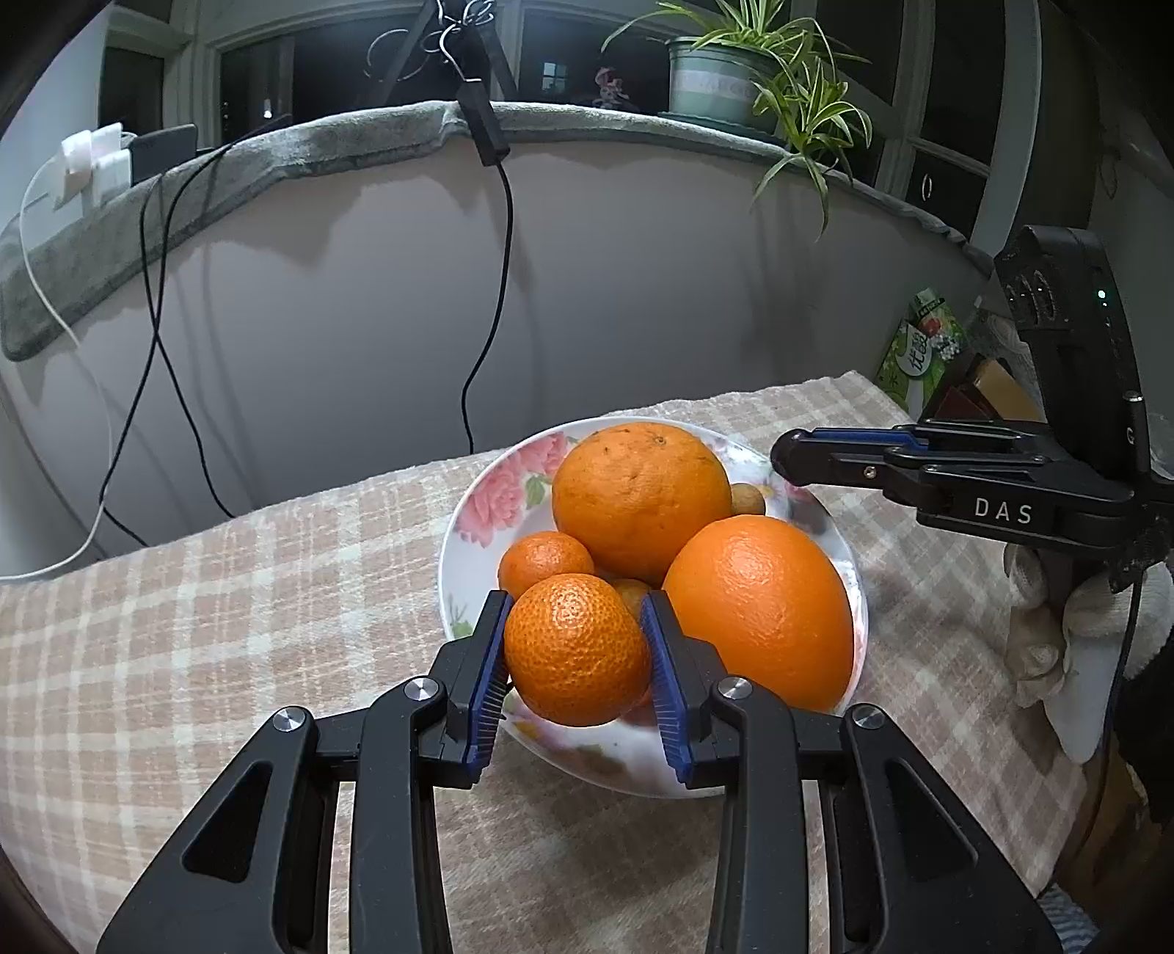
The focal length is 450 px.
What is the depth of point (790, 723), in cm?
6.6
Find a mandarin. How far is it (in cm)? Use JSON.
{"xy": [577, 649], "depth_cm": 9.4}
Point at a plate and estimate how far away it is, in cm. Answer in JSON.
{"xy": [469, 514], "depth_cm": 17.6}
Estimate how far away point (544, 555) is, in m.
0.144
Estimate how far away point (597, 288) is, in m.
0.365
